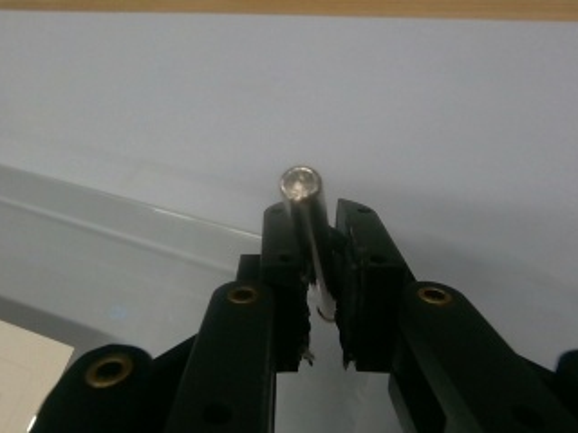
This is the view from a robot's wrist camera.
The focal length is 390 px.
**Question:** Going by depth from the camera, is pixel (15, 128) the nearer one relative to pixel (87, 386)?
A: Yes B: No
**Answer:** B

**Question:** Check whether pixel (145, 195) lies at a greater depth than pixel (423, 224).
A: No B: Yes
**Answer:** B

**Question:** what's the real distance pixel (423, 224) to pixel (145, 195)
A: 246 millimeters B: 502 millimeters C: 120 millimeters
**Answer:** C

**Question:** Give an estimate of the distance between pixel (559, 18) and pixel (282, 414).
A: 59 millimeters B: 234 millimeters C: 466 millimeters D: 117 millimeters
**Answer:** B

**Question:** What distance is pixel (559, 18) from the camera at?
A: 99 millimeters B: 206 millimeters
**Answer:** B

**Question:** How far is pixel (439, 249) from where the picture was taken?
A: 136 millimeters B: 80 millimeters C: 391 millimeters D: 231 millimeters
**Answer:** A

